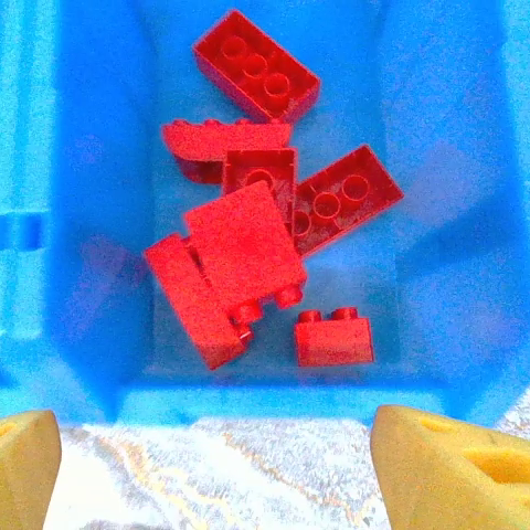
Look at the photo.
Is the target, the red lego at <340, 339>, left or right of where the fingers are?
Right.
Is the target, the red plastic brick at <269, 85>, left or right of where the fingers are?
Right.
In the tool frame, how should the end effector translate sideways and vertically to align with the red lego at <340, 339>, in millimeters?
Right: 55 millimeters, down: 36 millimeters.
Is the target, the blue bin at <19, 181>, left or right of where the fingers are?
Left.
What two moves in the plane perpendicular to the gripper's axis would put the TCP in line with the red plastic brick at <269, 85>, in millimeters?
Right: 30 millimeters, up: 61 millimeters.
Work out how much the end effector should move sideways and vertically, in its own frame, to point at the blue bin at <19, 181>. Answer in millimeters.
Left: 59 millimeters, up: 39 millimeters.
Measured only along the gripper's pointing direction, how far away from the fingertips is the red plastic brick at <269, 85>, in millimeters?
173 millimeters.
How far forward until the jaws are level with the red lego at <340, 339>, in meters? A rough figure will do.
0.08 meters.
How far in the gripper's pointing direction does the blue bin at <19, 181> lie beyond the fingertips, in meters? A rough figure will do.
0.06 meters.
